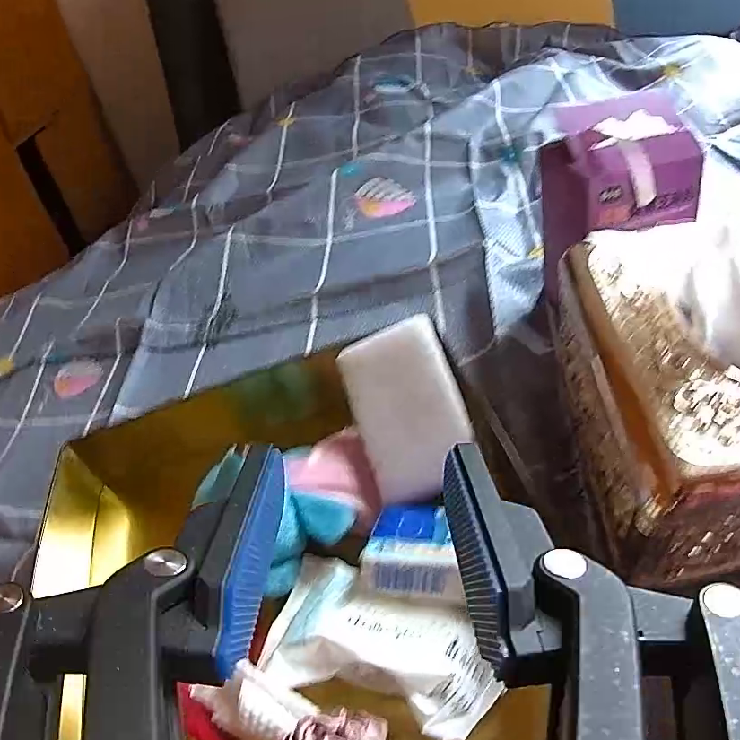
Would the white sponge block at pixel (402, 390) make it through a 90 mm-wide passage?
yes
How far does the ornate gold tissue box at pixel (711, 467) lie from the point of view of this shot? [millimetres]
161
